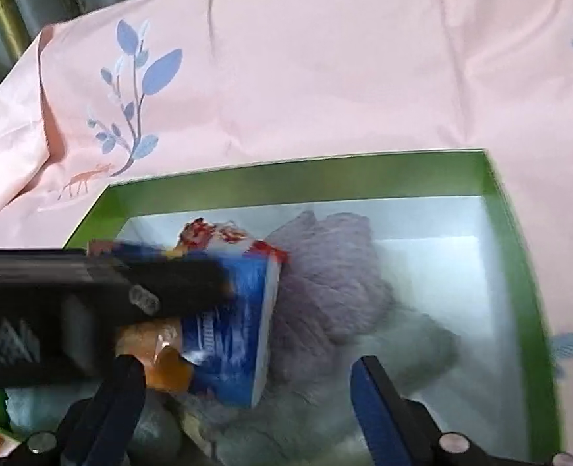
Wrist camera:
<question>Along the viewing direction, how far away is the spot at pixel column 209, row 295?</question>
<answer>112 mm from the camera.</answer>
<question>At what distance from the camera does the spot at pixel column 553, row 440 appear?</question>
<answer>101 mm, roughly.</answer>
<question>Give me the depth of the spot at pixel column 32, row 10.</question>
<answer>That's 728 mm.</answer>
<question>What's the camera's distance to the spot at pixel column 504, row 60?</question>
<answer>328 mm.</answer>
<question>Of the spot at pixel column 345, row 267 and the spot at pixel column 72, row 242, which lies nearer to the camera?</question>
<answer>Looks like the spot at pixel column 345, row 267.</answer>
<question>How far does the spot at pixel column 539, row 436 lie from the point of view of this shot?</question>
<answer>Looks like 114 mm.</answer>
